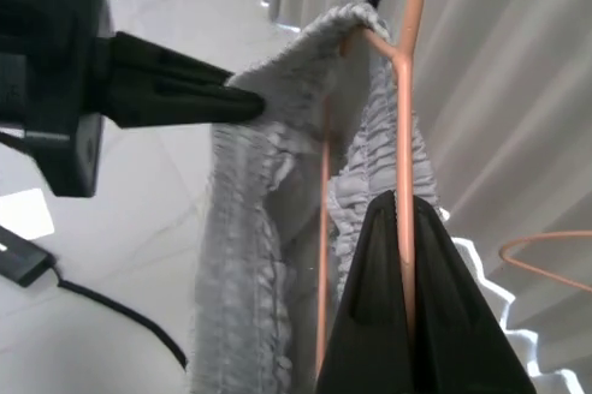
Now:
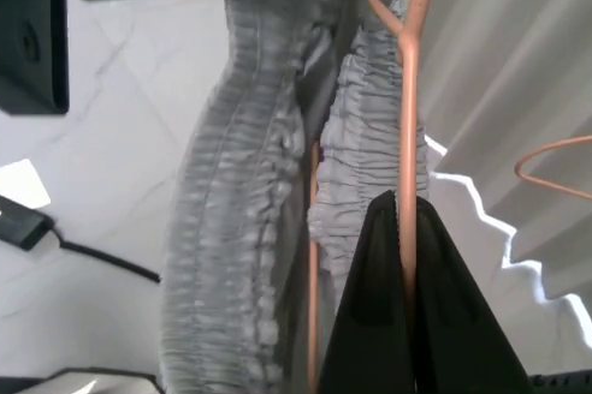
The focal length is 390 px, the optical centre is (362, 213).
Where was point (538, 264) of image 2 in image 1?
[533, 334]
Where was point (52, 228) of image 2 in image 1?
[52, 266]
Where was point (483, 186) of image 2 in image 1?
[483, 252]
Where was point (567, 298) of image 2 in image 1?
[561, 373]
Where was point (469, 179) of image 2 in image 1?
[471, 243]
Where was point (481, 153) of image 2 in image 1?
[481, 220]
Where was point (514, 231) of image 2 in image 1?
[512, 298]
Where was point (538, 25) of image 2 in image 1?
[537, 108]
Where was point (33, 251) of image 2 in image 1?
[30, 288]
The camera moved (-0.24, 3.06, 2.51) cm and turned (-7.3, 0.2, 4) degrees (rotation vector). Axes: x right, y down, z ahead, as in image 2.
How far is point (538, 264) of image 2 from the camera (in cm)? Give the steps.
Match in image 1: (533, 334)
Lens distortion: small
With the camera's turn undone = (533, 334) rotated by (7.3, -0.2, -4) degrees = (533, 270)
Disparity in y = 270 - 264 = 6 px, too small to triangulate
Estimated depth ~ 131.4 cm
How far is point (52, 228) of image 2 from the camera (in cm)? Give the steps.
Match in image 1: (52, 266)
Lens distortion: small
With the camera's turn undone = (52, 266) rotated by (7.3, -0.2, -4) degrees = (56, 237)
Disparity in y = 237 - 228 = 9 px, too small to triangulate
Estimated depth ~ 101.8 cm
